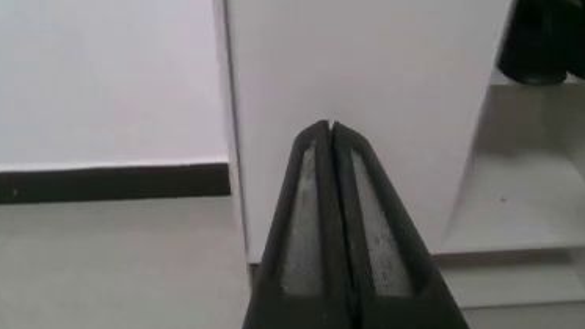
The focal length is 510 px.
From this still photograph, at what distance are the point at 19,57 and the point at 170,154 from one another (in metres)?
0.22

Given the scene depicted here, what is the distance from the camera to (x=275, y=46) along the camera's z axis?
383 mm

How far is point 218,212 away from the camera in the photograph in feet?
2.43

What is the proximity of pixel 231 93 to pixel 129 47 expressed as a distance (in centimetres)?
27.2

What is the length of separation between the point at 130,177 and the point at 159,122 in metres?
0.10

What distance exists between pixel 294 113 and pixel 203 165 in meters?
0.33

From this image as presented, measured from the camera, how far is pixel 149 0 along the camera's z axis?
584 mm

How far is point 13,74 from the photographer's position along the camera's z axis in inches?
24.69

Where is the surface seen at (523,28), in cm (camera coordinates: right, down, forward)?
(23.6, -14.0, 52.8)

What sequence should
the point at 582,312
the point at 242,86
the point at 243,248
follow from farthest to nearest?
the point at 582,312 > the point at 243,248 > the point at 242,86

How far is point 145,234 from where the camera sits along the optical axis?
0.71m

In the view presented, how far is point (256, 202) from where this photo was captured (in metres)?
0.49

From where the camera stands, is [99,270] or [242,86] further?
[99,270]

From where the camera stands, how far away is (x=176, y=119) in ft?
2.24

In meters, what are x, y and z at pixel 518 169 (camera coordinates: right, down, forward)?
(0.280, 0.007, 0.642)

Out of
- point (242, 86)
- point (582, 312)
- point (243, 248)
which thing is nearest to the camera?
point (242, 86)

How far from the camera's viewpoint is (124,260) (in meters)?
0.68

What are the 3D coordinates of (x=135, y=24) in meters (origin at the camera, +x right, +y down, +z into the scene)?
(-0.186, -0.165, 0.599)

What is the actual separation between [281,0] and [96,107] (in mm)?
393

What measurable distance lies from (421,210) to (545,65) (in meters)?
0.18

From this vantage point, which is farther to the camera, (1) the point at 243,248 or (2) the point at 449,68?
(1) the point at 243,248

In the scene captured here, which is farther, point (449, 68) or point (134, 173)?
point (134, 173)

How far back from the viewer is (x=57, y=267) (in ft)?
2.20
